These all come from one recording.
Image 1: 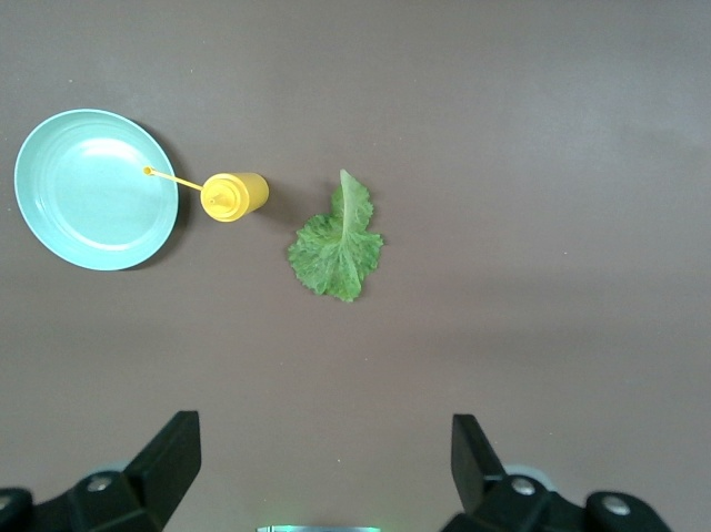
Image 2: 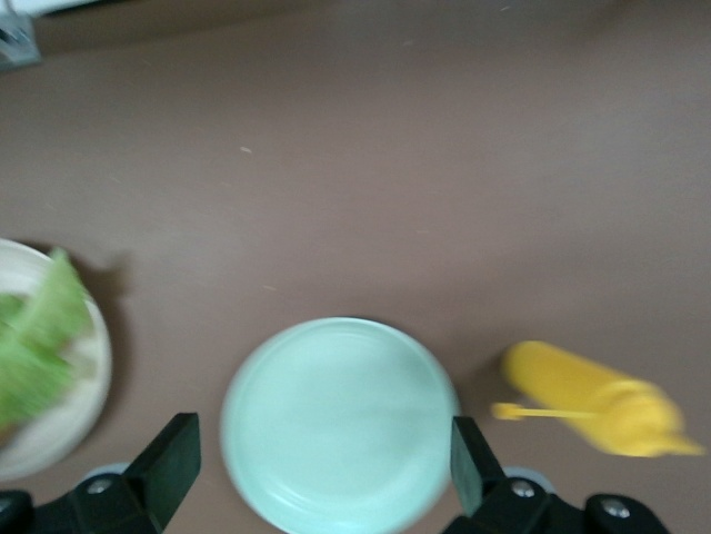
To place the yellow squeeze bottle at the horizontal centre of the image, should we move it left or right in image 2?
Left
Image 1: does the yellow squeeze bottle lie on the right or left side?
Left
